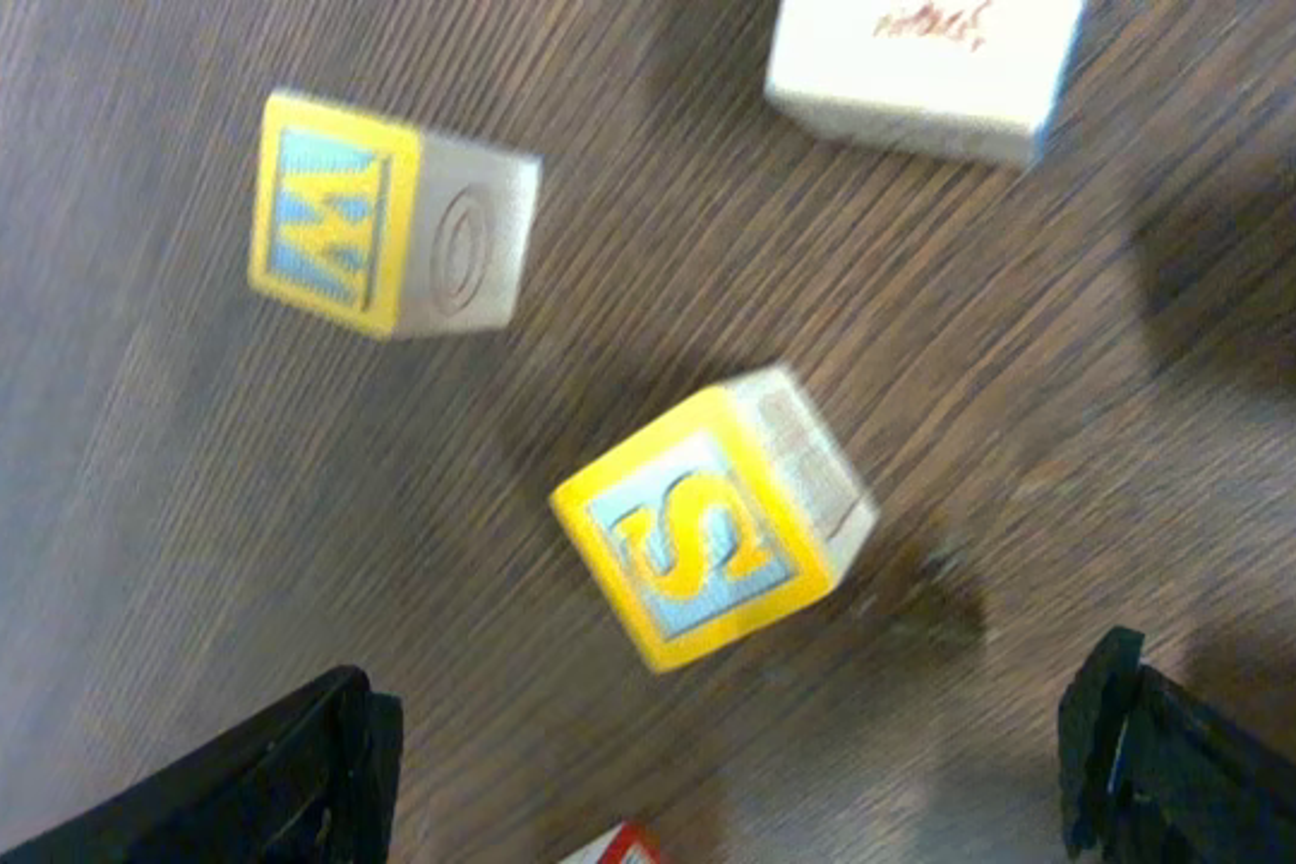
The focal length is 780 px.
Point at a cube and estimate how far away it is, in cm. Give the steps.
Pixel: (716, 514)
Edges: (660, 418), (781, 617)
Size in pixels = √((781 − 660)² + (617 − 418)²) = 233 px
True size ≈ 3.0 cm
Depth = focal length × true size ÷ size in pixels = 780 × 3.0 ÷ 233 = 10.0 cm
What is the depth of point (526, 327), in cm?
14.4
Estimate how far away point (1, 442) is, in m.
0.215
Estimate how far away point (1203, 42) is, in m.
0.099
